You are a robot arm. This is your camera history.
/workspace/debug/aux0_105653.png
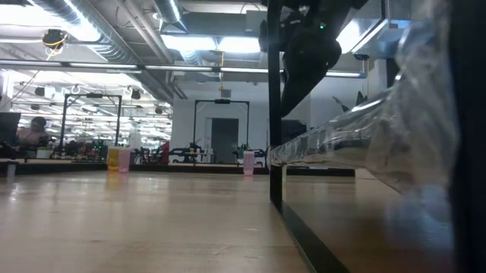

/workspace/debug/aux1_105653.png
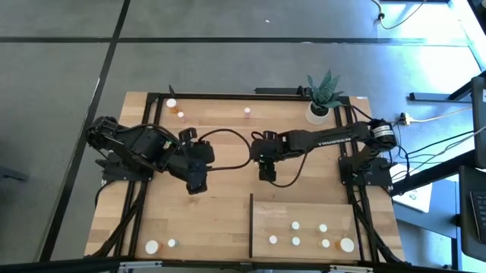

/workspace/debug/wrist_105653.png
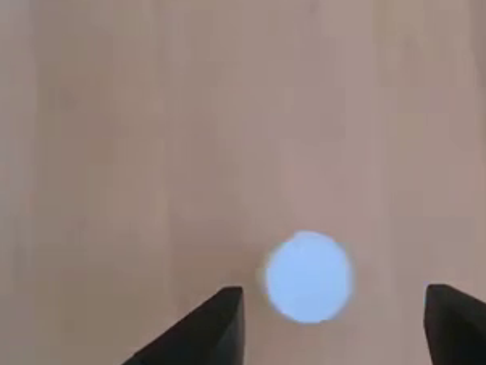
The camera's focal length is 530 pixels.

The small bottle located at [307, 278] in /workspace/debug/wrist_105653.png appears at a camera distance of 6.1 inches.
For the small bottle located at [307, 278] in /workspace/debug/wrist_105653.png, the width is 1.1 inches.
